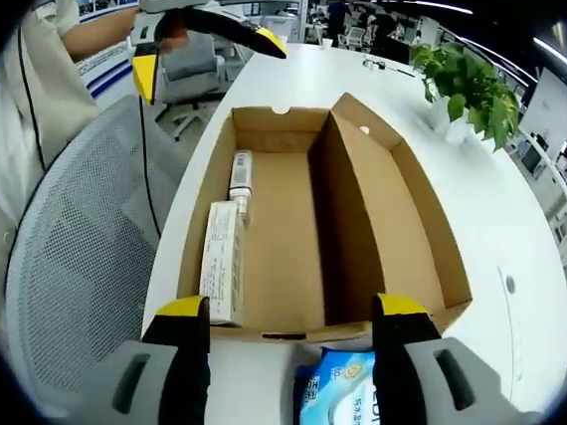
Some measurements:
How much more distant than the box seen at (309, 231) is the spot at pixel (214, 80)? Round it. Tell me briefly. I'd say 118 cm.
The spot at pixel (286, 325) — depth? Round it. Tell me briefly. 19 cm from the camera.
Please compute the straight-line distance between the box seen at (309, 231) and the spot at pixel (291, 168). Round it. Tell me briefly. Straight line: 12 cm.
